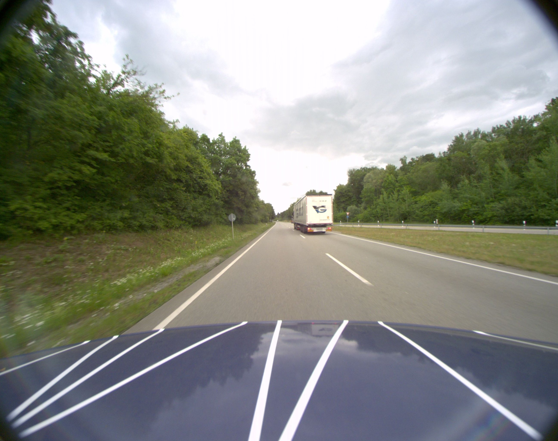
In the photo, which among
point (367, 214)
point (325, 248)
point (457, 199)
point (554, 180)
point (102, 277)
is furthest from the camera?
point (367, 214)

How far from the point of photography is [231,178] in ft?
81.5

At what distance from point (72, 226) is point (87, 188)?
1721mm

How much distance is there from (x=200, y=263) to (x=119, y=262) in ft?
9.28

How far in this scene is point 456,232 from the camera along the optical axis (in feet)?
73.4

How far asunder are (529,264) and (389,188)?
62148 millimetres

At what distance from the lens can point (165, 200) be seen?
15612mm

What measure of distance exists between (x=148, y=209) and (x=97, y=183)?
4.09 meters

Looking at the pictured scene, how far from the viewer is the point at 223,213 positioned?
988 inches

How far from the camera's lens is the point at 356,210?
2842 inches

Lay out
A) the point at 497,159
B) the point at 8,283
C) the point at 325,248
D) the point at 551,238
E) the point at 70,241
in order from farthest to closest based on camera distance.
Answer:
the point at 497,159
the point at 551,238
the point at 325,248
the point at 70,241
the point at 8,283

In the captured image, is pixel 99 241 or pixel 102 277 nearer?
pixel 102 277

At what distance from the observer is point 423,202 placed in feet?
146

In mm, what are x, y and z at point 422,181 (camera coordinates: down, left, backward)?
(-13118, -45257, -62205)

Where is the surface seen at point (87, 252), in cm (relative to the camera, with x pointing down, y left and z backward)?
(106, 687, -698)

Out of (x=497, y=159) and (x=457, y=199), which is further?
(x=457, y=199)

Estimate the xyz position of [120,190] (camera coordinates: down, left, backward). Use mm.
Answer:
(-1505, 7575, -9278)

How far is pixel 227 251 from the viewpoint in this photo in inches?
445

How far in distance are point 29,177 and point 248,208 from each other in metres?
35.2

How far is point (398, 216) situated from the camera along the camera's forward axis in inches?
2046

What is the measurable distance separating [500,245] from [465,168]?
53.8 meters

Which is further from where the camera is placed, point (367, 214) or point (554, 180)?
point (367, 214)

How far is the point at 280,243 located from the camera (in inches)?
551
